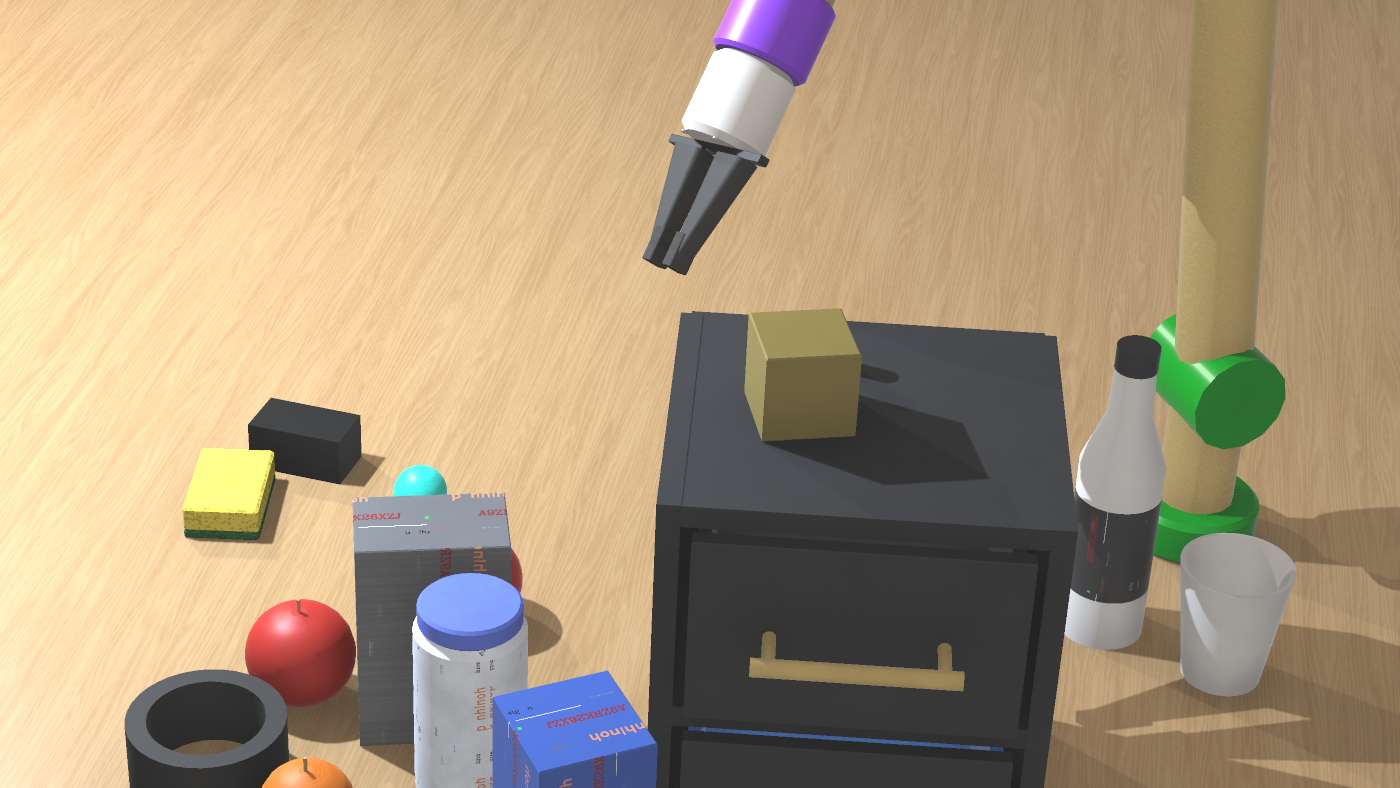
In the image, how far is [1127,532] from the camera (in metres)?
1.893

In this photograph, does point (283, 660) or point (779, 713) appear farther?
point (283, 660)

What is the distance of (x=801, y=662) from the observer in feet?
5.060

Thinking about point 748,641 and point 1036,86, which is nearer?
point 748,641

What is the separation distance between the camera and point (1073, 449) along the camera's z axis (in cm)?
217.2

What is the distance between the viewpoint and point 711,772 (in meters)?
1.624

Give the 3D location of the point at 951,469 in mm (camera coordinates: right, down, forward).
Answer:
(145, 44, 1587)

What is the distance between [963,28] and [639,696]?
1.206 metres

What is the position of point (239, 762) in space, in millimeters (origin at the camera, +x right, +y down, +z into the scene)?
(-289, 231, 1724)

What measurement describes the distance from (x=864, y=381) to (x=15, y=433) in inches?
30.80

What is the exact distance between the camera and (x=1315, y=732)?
6.141ft

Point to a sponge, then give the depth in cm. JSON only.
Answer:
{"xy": [229, 494], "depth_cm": 202.1}

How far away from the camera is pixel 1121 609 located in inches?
75.87

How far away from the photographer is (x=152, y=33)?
2785mm

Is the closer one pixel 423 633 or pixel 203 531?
pixel 423 633

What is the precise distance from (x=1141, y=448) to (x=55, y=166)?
1.133 m

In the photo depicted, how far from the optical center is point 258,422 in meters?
2.087

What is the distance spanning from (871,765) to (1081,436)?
2.091 ft
